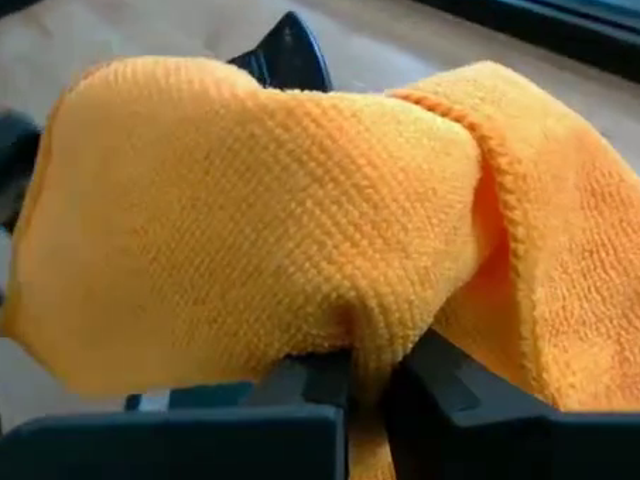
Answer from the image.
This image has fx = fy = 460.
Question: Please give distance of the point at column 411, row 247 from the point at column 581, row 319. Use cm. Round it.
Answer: approx. 5 cm

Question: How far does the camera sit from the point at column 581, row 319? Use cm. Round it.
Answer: approx. 9 cm

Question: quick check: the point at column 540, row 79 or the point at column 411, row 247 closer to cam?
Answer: the point at column 411, row 247

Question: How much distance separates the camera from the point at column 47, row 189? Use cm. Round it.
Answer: approx. 10 cm

